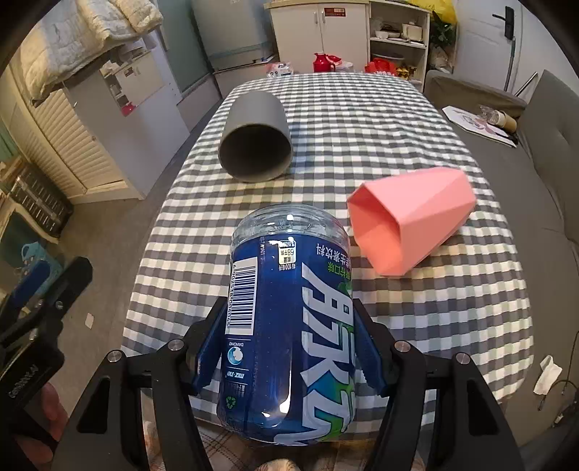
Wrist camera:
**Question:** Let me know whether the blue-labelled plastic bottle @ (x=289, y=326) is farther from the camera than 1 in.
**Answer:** yes

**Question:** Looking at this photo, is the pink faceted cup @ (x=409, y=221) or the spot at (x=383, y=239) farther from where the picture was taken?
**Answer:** the spot at (x=383, y=239)

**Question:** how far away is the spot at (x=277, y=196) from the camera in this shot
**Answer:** 8.3 in

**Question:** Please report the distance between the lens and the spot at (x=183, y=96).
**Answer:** 47.3 in

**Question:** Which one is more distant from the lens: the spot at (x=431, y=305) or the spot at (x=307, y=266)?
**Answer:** the spot at (x=431, y=305)

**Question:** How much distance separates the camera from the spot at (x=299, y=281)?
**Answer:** 3.6 in

